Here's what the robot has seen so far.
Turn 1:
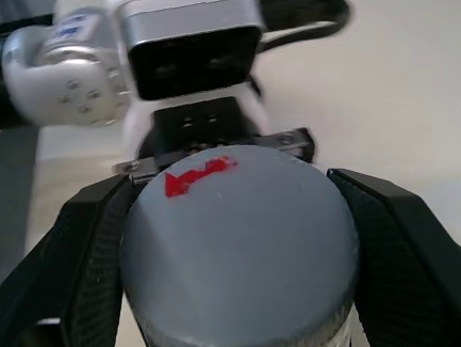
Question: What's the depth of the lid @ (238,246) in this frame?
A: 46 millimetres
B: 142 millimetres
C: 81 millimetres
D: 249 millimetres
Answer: C

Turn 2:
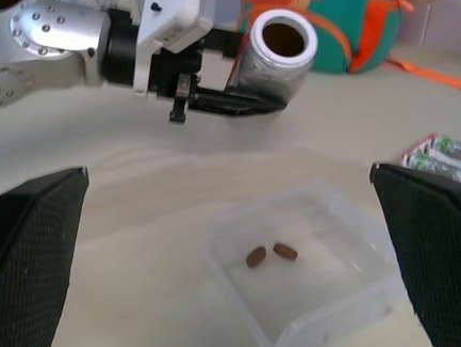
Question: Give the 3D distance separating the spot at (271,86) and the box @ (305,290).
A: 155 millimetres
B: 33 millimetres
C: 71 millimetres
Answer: A

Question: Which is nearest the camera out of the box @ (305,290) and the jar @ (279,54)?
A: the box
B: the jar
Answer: A

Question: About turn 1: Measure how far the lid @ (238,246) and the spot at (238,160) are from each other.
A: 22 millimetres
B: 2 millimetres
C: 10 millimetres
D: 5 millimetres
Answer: A

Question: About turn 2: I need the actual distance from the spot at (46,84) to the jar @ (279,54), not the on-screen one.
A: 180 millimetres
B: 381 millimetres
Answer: A

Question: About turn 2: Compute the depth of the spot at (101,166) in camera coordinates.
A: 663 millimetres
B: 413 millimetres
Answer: B

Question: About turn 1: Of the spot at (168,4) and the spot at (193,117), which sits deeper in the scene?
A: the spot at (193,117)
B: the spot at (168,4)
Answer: A

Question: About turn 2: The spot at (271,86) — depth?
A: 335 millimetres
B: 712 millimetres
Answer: A

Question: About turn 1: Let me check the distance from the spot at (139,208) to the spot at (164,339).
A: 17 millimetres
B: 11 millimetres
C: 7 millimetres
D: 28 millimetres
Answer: D

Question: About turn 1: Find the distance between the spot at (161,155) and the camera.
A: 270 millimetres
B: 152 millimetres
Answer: B

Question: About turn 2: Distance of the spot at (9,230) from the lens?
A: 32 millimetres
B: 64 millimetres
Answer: B

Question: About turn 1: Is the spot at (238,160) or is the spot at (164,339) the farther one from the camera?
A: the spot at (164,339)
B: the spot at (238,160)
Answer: B

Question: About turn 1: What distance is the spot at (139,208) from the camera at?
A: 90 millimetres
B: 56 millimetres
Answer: A

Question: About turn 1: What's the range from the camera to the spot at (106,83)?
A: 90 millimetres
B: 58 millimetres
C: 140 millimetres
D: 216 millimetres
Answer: D

